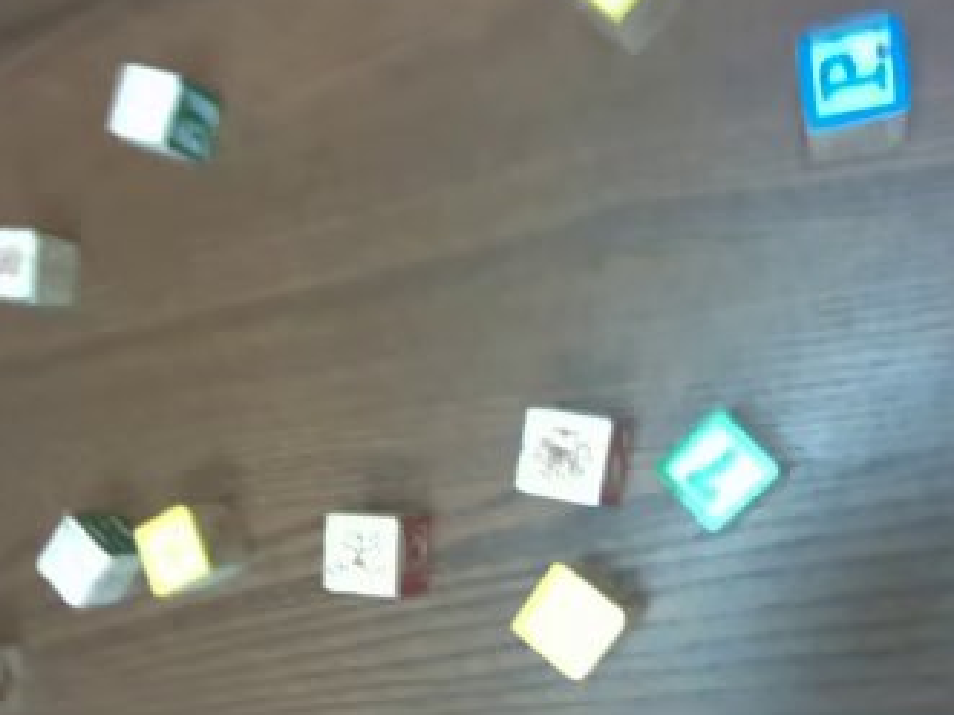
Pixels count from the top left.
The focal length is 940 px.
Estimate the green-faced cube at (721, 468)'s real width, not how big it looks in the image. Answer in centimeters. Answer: 2.9
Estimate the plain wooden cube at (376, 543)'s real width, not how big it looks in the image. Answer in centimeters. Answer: 4.0
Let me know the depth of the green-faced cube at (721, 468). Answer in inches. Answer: 11.7
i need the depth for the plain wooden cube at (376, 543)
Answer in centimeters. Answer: 35.0
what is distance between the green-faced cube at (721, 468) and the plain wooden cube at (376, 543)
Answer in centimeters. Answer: 12.8
